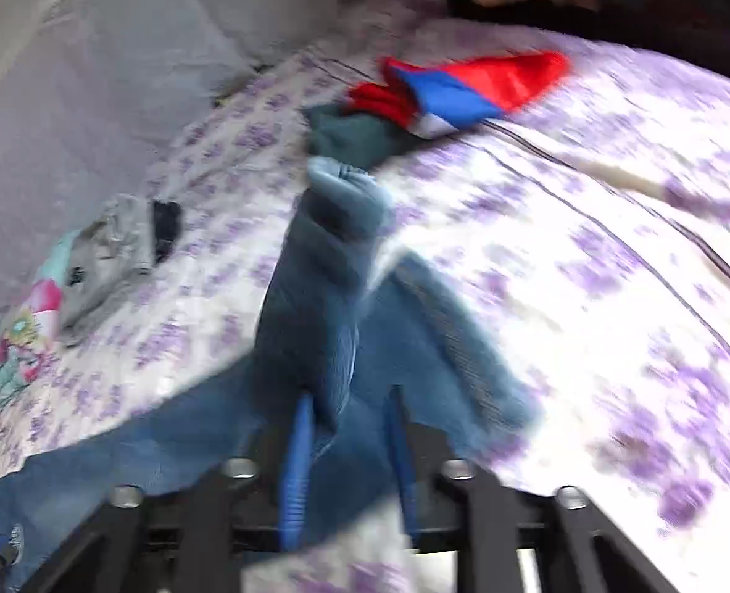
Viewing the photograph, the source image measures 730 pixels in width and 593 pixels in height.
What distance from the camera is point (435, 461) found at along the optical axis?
0.084 metres

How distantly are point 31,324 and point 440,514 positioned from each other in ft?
2.593

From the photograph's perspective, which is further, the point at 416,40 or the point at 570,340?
the point at 416,40

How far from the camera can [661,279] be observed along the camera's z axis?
0.453 feet

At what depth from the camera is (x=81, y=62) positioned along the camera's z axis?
1.824ft

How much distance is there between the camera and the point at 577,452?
113 mm

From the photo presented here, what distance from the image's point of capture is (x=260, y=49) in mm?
654

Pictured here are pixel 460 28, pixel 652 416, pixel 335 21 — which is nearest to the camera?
pixel 652 416

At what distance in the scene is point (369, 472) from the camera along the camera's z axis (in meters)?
0.145

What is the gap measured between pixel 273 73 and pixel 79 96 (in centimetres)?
47.1

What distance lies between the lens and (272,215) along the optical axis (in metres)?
0.409

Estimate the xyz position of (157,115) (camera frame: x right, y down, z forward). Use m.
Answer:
(-0.448, -0.399, 0.675)

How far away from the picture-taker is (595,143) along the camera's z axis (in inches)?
9.02

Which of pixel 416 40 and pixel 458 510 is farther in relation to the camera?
pixel 416 40

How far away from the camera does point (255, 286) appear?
315mm

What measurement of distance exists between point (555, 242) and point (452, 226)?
0.073 metres

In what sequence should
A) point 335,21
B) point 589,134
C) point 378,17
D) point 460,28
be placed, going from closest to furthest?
point 589,134, point 460,28, point 378,17, point 335,21

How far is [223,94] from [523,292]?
770 mm

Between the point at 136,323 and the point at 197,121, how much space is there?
20.26 inches

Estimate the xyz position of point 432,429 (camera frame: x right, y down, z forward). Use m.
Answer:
(0.019, 0.036, 0.098)

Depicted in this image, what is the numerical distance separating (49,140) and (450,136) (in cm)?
92.7

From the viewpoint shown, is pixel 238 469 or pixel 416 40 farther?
pixel 416 40

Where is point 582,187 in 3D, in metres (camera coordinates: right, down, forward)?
(0.138, -0.069, 0.206)
